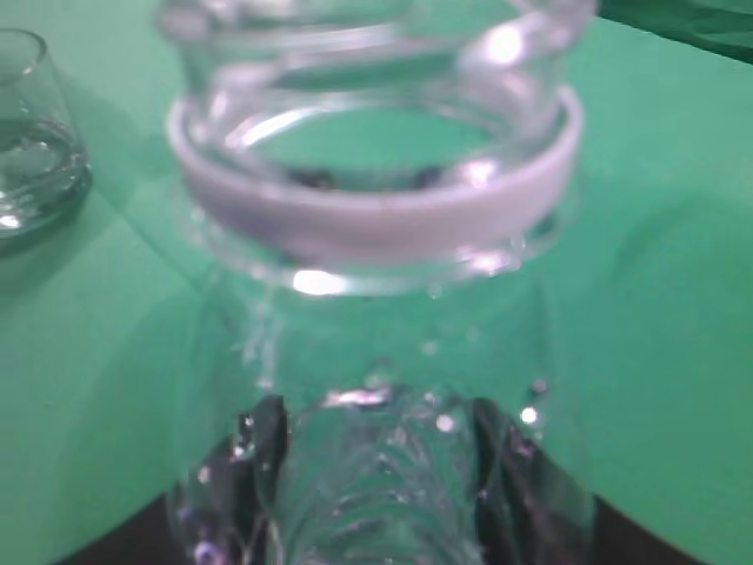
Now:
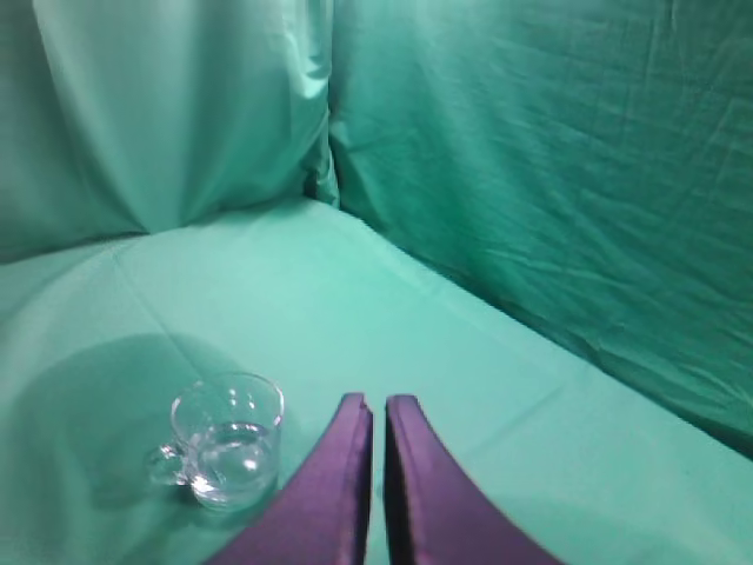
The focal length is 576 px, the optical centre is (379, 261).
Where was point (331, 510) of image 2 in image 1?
on the gripper
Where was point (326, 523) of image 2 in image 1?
on the gripper
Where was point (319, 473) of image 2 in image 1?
on the gripper
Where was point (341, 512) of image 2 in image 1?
on the gripper
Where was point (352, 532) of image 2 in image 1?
on the gripper
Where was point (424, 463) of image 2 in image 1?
on the gripper
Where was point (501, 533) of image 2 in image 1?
on the gripper
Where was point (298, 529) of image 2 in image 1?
on the gripper
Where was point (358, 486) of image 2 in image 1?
on the gripper
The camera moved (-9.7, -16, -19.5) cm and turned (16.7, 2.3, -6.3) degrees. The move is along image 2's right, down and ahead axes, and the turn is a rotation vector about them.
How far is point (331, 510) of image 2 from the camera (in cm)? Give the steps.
Match in image 1: it moves with the camera, so can't triangulate
Depth ≈ 7.5 cm
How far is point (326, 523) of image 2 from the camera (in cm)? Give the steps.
Match in image 1: it moves with the camera, so can't triangulate
Depth ≈ 7.2 cm
